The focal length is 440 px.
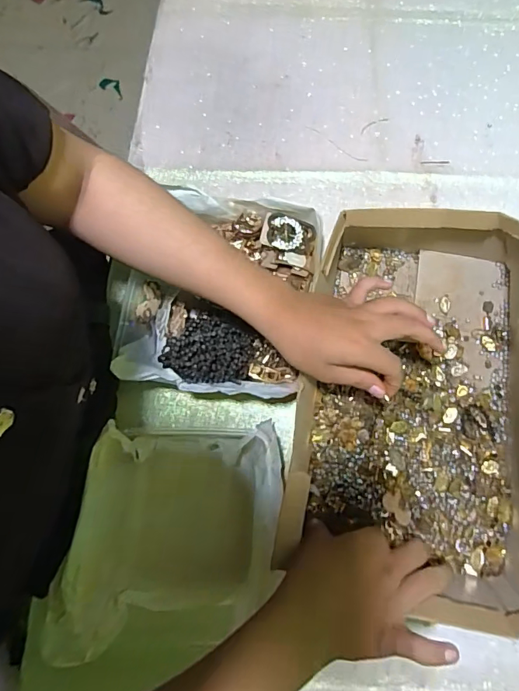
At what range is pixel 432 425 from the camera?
18.24 inches

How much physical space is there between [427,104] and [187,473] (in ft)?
1.735

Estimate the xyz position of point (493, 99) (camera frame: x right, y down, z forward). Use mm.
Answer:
(313, -328, 495)

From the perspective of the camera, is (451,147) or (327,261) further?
(451,147)

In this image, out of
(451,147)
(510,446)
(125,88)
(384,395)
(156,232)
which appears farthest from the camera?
(125,88)

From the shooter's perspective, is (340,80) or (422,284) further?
(340,80)

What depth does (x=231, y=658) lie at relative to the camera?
0.337 metres

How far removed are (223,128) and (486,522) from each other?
21.12 inches

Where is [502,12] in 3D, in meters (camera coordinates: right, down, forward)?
(0.347, -0.474, 0.499)

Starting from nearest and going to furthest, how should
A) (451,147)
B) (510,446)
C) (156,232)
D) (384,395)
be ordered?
(156,232)
(384,395)
(510,446)
(451,147)

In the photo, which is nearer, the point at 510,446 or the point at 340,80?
the point at 510,446

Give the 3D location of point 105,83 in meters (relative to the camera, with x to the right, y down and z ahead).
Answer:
(-0.501, -0.866, 1.363)

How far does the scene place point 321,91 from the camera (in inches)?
21.18

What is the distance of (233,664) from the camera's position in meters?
0.335

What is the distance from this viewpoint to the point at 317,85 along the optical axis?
0.539m

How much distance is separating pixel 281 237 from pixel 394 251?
142mm

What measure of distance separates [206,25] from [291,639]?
703 mm

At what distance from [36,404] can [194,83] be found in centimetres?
46.2

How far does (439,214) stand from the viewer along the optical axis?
0.392 m

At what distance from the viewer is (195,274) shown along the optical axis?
364 mm

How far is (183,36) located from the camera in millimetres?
576

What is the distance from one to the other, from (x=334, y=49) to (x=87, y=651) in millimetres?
699

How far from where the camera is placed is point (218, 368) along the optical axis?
455mm
